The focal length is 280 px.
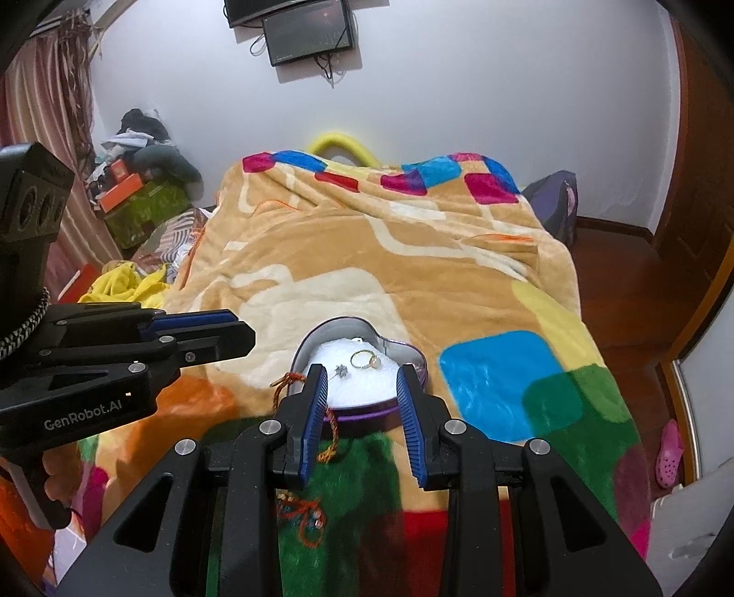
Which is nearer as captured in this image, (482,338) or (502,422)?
(502,422)

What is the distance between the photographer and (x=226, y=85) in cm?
103.7

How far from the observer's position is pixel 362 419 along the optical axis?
170mm

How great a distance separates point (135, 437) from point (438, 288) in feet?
1.046

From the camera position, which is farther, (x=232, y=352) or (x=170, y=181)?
(x=170, y=181)

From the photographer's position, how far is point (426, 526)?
126 mm

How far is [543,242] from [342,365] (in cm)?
41.2

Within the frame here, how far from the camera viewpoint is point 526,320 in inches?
9.14

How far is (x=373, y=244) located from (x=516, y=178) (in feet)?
4.302

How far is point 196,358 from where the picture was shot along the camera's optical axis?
0.110m

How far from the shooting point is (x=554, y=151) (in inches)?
40.37

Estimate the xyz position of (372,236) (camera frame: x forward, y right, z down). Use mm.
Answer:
(348, 18, -84)

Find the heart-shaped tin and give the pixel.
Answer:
(415, 358)

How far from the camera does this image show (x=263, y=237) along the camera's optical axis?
0.390 metres

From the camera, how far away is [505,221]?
0.502 m

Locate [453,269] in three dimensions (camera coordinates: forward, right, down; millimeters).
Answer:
(303, 107, -38)

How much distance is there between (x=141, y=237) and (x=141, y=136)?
2.057ft
